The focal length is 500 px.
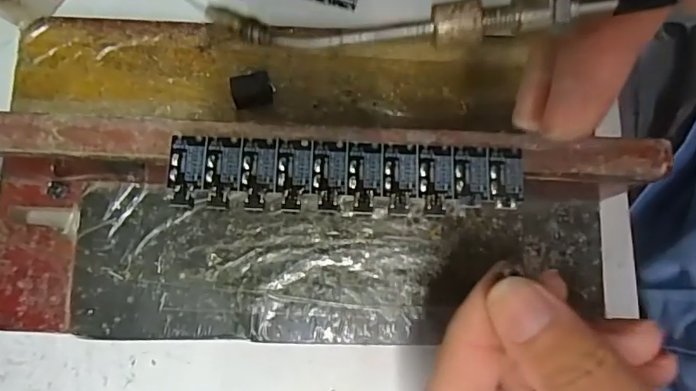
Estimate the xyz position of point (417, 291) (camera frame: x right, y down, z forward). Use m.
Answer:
(0.026, 0.036, 0.191)

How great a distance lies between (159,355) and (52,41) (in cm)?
13.6

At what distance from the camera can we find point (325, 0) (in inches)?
8.97

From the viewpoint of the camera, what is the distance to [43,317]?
0.607 ft

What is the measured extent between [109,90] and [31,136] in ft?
0.186

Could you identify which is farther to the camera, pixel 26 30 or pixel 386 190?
pixel 26 30

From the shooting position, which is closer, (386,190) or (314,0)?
(386,190)

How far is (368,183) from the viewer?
0.153 metres

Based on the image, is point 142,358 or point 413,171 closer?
point 413,171

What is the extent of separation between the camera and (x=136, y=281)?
0.187m

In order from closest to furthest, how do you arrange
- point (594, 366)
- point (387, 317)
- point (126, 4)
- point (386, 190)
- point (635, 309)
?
point (594, 366), point (386, 190), point (387, 317), point (126, 4), point (635, 309)

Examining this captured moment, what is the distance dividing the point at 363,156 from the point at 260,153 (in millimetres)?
32

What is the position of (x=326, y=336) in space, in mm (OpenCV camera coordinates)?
(-8, 53, 187)

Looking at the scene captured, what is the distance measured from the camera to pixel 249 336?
18.5cm

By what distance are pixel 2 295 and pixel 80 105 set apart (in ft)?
0.257

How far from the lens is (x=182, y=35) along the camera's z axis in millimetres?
209

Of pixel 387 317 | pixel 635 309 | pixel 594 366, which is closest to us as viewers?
pixel 594 366

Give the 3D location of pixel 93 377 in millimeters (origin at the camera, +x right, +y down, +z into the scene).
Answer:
(-99, 71, 193)

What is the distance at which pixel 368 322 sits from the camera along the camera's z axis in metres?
0.188

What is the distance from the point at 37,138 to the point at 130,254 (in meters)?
0.056

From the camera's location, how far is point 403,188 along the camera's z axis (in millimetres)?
153

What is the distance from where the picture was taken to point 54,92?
0.202 meters

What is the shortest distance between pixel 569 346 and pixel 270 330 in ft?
0.338
